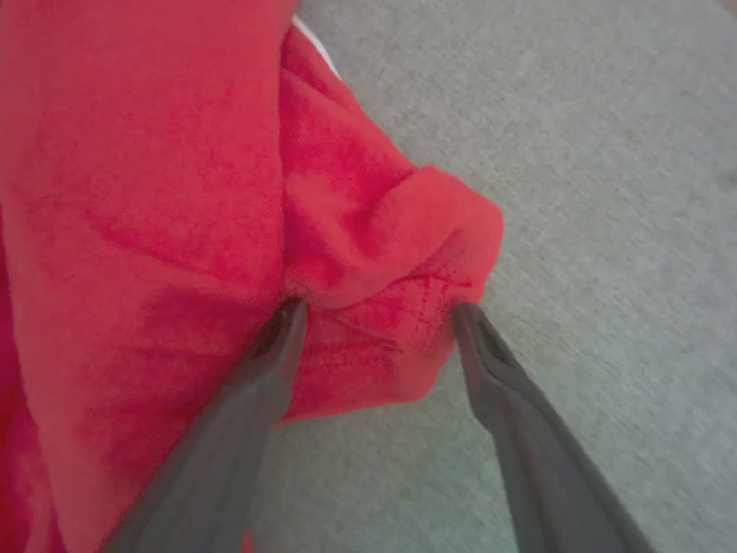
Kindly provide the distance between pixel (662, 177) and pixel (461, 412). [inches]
4 inches
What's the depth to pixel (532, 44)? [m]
0.12 meters
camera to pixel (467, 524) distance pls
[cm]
10 centimeters
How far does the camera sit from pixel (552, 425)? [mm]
68 millimeters
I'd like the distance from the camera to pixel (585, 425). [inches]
4 inches
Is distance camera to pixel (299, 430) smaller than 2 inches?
No
